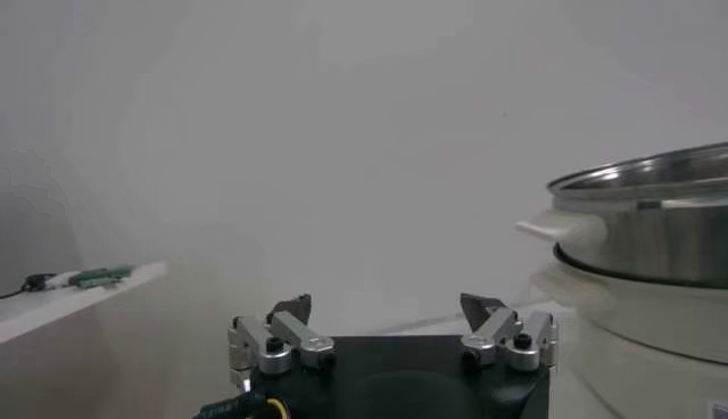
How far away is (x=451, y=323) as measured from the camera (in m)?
0.632

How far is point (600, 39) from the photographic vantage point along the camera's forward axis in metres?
0.598

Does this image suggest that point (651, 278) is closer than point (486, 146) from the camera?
Yes

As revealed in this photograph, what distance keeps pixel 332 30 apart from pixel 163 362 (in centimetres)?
66.5

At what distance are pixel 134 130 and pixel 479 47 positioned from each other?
0.597 metres

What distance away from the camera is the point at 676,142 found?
0.609 m

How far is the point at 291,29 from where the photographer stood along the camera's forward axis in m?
0.611

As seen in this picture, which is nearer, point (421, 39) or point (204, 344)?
point (421, 39)

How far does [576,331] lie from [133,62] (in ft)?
2.644

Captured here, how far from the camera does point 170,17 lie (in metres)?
0.613

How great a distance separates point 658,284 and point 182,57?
70.0cm

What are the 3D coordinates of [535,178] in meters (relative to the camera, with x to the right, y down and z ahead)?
(0.282, -0.059, 0.627)

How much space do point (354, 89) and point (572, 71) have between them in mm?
358

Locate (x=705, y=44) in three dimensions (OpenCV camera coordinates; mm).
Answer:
(538, -267, 590)

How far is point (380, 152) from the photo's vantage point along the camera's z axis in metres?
0.630

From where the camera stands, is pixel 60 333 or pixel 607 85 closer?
pixel 607 85

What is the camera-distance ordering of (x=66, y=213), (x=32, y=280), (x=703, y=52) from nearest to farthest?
(x=32, y=280), (x=703, y=52), (x=66, y=213)

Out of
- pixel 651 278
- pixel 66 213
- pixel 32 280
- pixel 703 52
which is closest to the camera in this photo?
pixel 651 278

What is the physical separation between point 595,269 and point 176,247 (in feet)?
2.083

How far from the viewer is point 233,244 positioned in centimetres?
65.6

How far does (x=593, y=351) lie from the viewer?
355 mm

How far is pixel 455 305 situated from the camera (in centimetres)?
65.4

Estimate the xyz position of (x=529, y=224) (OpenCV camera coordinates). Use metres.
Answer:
(0.154, 0.011, 0.355)
